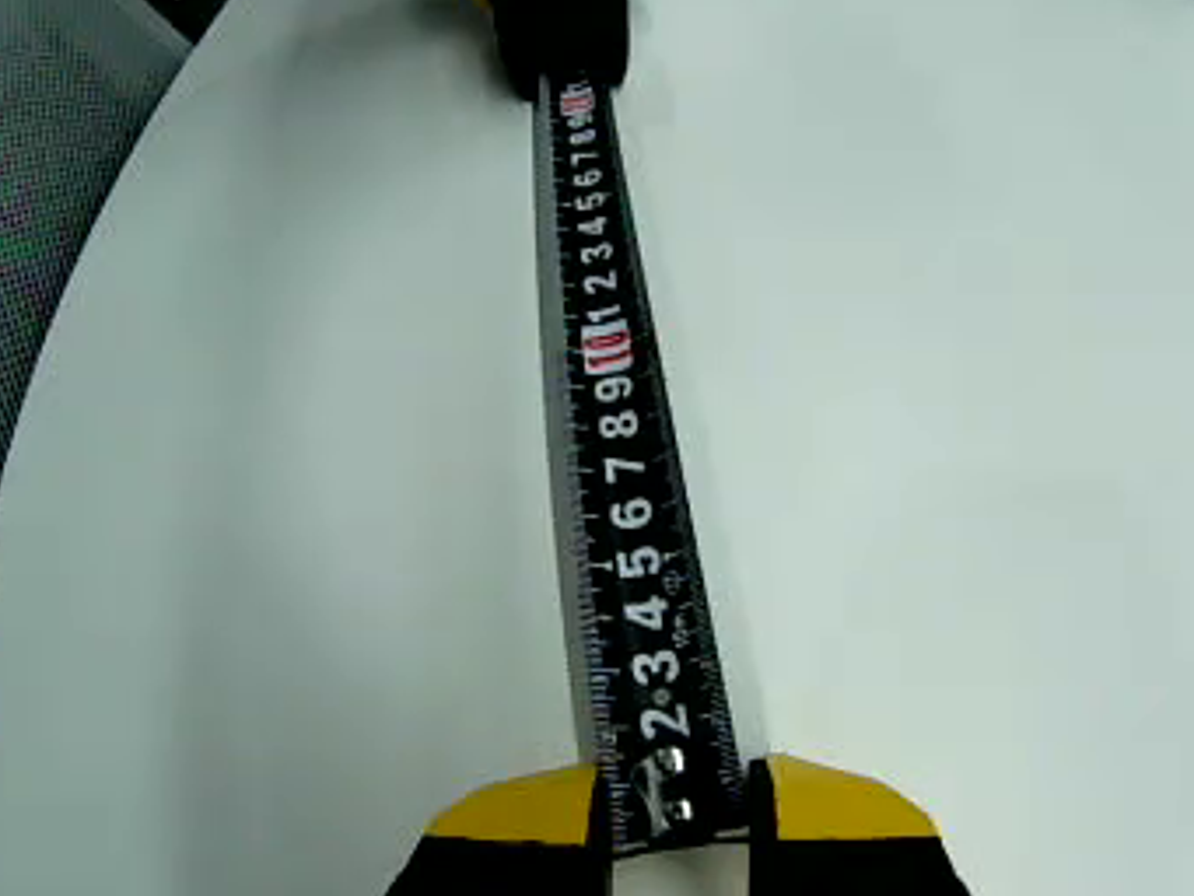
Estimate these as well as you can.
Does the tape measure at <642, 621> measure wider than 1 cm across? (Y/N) Y.
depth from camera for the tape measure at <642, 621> Around 131 mm.
